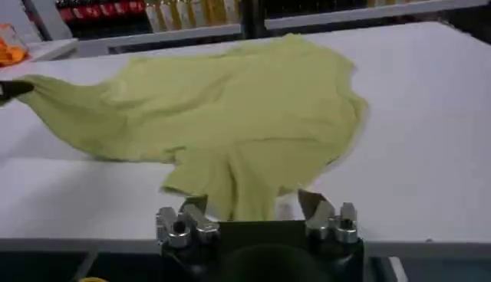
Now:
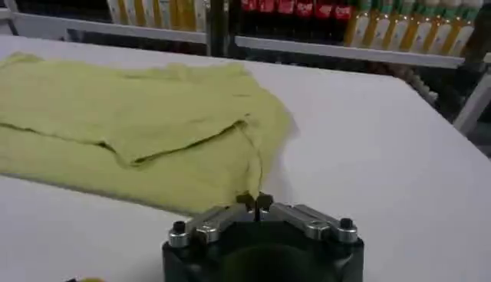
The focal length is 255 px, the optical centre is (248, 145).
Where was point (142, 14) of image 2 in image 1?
[178, 19]
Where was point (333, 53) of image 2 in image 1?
[358, 16]
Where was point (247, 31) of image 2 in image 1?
[272, 14]
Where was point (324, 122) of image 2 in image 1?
[381, 66]
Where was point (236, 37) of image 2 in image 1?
[265, 21]
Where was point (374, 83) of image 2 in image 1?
[412, 30]
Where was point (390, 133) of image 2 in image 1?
[439, 64]
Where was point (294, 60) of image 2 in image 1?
[318, 30]
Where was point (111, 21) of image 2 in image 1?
[152, 31]
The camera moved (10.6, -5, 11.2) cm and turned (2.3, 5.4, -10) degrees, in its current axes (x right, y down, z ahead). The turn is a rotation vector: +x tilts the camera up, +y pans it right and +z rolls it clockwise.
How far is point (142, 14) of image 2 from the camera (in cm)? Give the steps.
Same point in image 1: (178, 19)
Lens distortion: small
Corrected for the turn = (178, 19) rotated by (-2.3, -5.4, 10) degrees = (176, 16)
Shift in x = 176 - 142 = 34 px
Pixels from centre = 176 - 248 = -72 px
Depth = (focal length * move right - pixels from centre * move ahead) / shift = (255 * 10.6 - (-72) * 11.2) / 34 = (2703 - (-806.4)) / 34 = 3509.4 / 34 = 103.2 cm
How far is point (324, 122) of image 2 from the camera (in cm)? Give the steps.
Same point in image 1: (381, 66)
Lens distortion: small
Corrected for the turn = (381, 66) rotated by (-2.3, -5.4, 10) degrees = (361, 101)
Shift in x = 361 - 324 = 37 px
Pixels from centre = 361 - 248 = 113 px
Depth = (focal length * move right - pixels from centre * move ahead) / shift = (255 * 10.6 - 113 * 11.2) / 37 = (2703 - 1265.6) / 37 = 1437.4 / 37 = 38.8 cm
